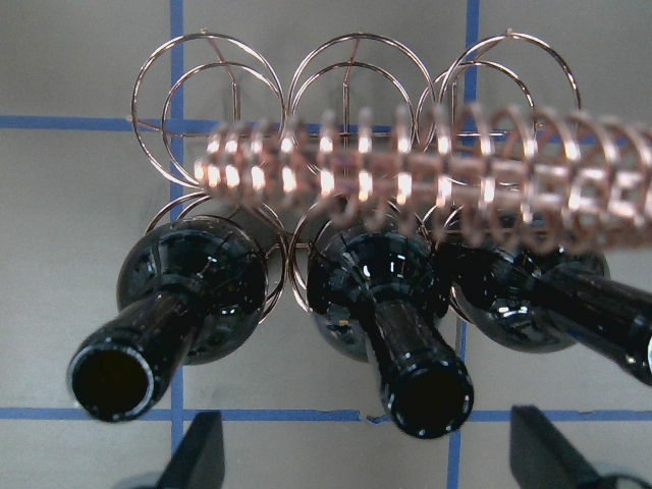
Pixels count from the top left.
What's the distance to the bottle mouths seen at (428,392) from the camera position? Around 142mm.
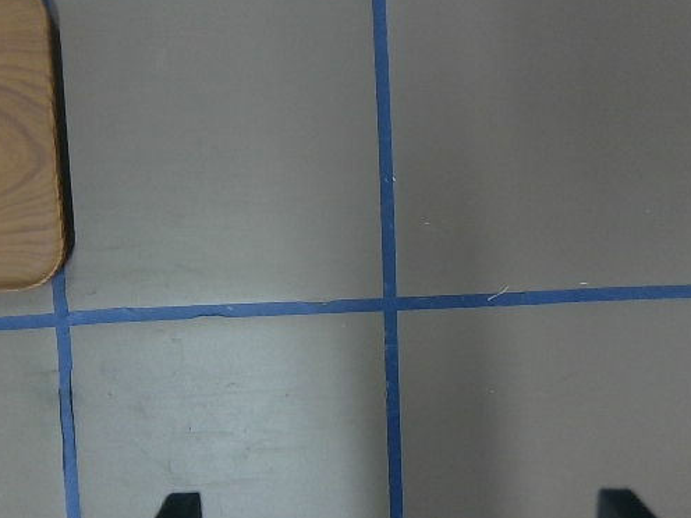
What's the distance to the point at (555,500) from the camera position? Around 487mm.
